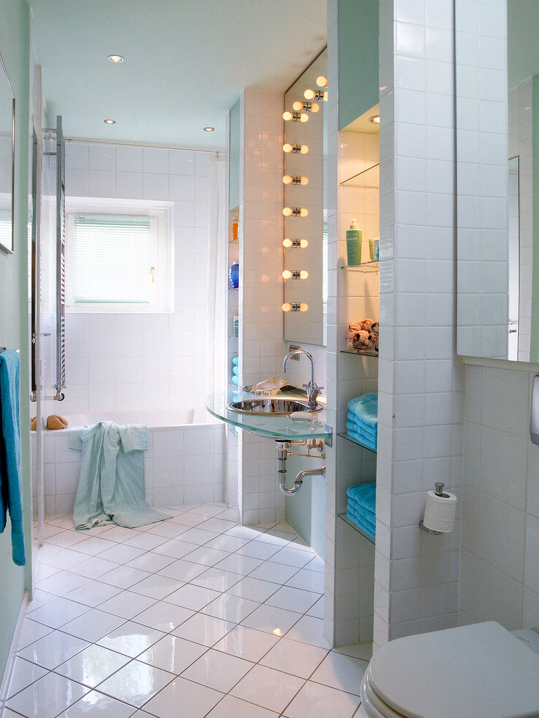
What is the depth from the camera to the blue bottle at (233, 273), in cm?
352.3
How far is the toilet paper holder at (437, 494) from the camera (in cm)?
162.9
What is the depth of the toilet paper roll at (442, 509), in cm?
159.4
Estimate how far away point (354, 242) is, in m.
2.04
